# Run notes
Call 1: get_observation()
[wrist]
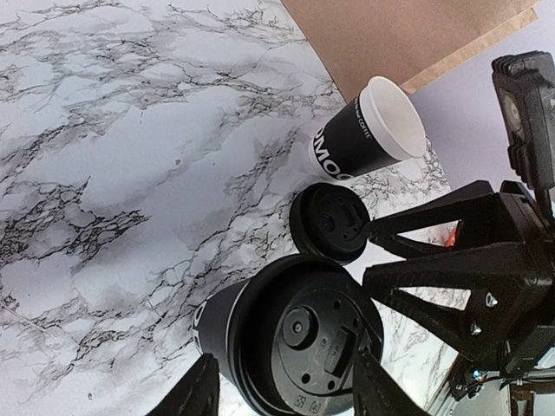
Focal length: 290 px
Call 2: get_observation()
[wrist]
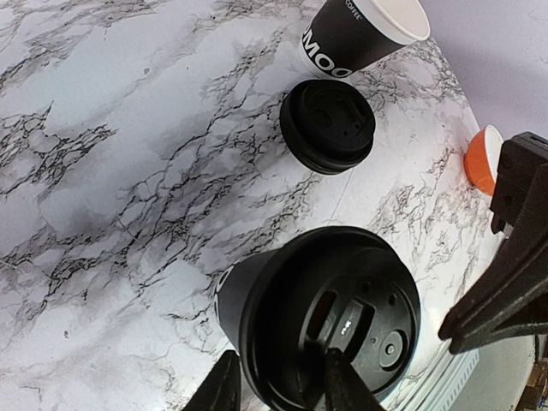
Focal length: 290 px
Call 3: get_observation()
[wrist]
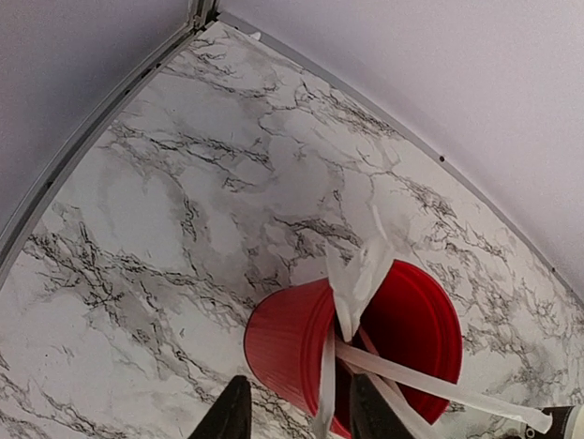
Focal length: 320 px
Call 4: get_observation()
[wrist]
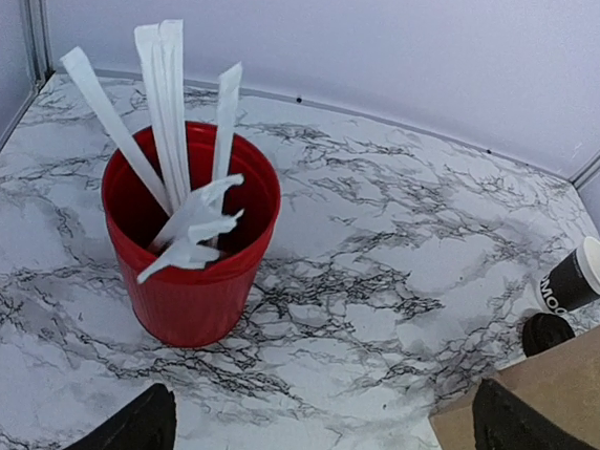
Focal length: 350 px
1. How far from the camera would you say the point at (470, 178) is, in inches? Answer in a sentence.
Its depth is about 21.6 inches.
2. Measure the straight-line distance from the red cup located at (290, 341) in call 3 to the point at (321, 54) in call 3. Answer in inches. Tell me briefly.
15.4 inches or so.
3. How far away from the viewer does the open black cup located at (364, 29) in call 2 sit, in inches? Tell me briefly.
About 7.4 inches from the camera.
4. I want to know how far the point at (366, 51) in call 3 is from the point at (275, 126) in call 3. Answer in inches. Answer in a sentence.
I'd say 6.8 inches.
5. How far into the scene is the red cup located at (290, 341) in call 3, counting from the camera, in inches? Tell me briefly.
6.6 inches or so.
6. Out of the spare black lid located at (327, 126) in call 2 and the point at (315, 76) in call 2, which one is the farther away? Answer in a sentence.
The point at (315, 76) in call 2 sits farther back.
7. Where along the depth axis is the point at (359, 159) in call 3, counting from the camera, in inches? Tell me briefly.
Close to 15.0 inches.
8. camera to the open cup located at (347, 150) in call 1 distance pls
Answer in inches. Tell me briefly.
About 10.9 inches from the camera.
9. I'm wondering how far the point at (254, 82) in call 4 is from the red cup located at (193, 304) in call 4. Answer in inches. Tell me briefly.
Just about 16.6 inches.
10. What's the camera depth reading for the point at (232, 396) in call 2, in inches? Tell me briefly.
About 3.1 inches.
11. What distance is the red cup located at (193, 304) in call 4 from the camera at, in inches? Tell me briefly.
8.1 inches.
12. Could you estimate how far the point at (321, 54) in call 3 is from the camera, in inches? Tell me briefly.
Somewhere near 16.2 inches.
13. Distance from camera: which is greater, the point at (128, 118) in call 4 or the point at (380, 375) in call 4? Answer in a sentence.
The point at (128, 118) in call 4 is more distant.
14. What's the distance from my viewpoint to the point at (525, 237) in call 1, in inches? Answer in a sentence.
The camera is 4.0 inches from the point at (525, 237) in call 1.
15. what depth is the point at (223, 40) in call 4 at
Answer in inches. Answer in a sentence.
That's 18.3 inches.
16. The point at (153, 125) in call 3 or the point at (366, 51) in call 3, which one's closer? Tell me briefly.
Looks like the point at (153, 125) in call 3.
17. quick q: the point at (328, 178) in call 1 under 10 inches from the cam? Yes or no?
no
